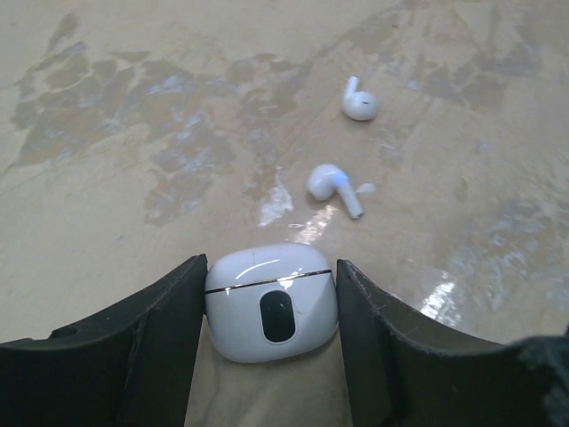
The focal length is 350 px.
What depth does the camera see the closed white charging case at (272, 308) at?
About 5.2 inches.

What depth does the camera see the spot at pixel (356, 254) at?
About 6.5 inches.

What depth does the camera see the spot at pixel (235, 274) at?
About 5.2 inches.

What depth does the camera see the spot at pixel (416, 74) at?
About 8.2 inches.

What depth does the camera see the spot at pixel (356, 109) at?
About 7.3 inches.

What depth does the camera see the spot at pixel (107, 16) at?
About 9.0 inches.

